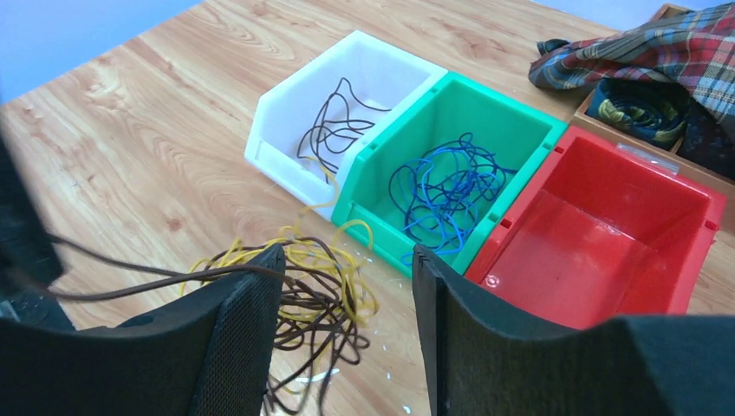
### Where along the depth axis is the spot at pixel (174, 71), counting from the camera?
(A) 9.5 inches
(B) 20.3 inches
B

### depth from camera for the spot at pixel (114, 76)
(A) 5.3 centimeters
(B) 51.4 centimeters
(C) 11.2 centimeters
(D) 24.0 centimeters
B

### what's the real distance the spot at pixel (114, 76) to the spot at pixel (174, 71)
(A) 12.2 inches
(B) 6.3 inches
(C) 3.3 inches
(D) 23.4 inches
C

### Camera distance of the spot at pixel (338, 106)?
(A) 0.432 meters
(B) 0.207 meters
A

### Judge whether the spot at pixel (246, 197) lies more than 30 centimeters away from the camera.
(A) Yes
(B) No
A

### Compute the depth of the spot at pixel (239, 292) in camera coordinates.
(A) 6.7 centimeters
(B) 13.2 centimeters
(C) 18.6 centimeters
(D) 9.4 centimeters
D

